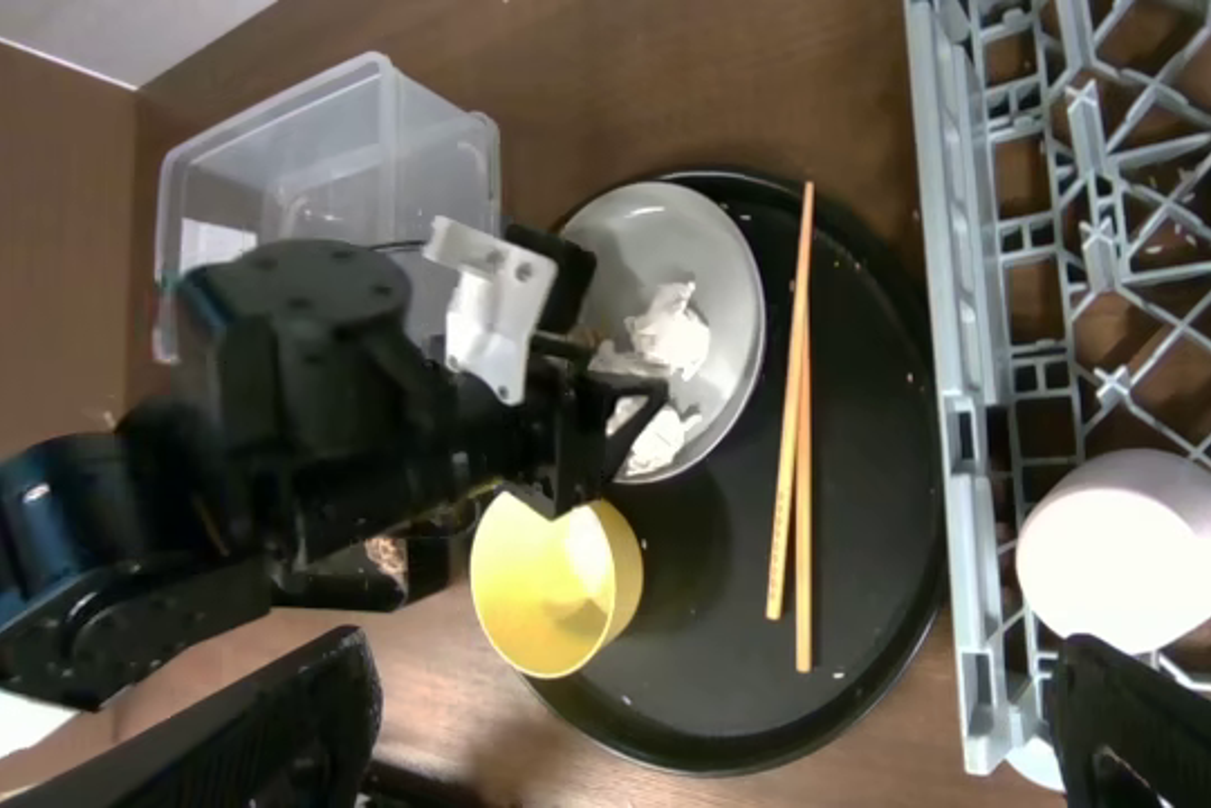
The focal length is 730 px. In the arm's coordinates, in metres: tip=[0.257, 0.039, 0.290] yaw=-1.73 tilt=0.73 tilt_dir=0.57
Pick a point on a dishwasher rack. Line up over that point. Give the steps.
Dishwasher rack: pixel (1158, 270)
Going straight down, the gripper lands at: (987, 538)
Offset right in the picture ≈ 0.062 m
Offset up in the picture ≈ 0.112 m
Picture right, in the arm's axes = (cos(yaw), sin(yaw)) = (cos(-1.73), sin(-1.73)) = (-0.159, -0.987)
Picture up, in the arm's axes = (-sin(yaw), cos(yaw)) = (0.987, -0.159)
Move = offset right × picture right + offset up × picture up = 0.062 × (-0.159, -0.987) + 0.112 × (0.987, -0.159) = (0.101, -0.079) m
New position = tip + move = (0.257, 0.039) + (0.101, -0.079) = (0.358, -0.040) m
Length of the move = √(0.101² + (-0.079)²) = 0.128 m
Already lined up (within 0.02 m)? 0.128 ≥ 0.02, so no
